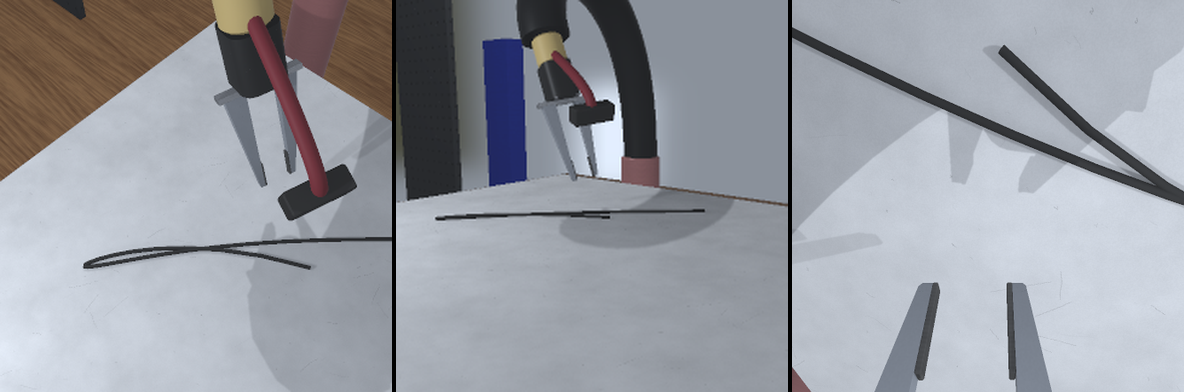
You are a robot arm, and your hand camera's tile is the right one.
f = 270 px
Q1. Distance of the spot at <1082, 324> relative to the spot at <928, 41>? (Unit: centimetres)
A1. 17.1cm

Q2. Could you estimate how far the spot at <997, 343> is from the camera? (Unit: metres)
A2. 0.173m

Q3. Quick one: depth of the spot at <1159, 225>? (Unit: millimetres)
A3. 129mm

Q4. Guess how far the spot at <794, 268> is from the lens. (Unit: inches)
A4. 7.1in

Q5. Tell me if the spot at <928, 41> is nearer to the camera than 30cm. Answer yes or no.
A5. Yes

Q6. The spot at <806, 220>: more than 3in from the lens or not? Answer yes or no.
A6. Yes

